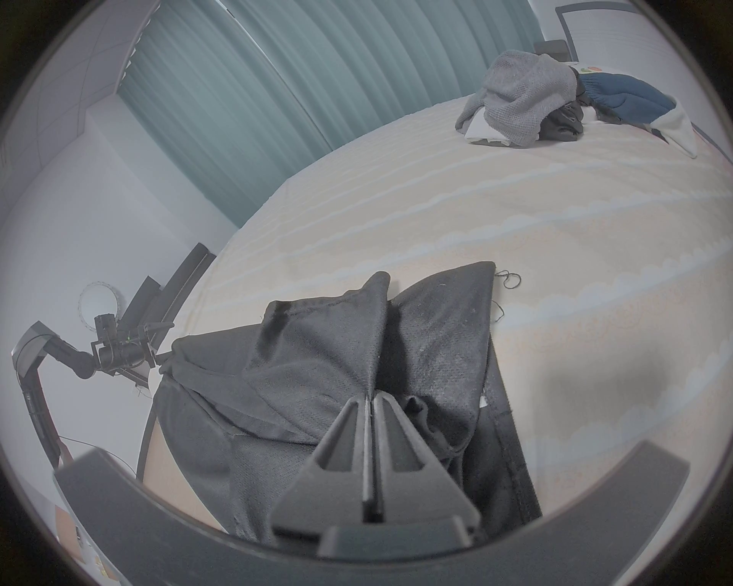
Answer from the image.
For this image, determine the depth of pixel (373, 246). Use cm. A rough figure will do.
~21 centimetres
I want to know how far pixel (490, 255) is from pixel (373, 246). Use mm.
~118 millimetres
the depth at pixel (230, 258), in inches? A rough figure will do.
~24 inches
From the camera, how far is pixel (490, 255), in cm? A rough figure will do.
~13 centimetres
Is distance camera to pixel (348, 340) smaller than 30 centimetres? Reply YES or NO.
YES
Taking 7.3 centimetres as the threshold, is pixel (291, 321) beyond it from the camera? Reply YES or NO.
YES
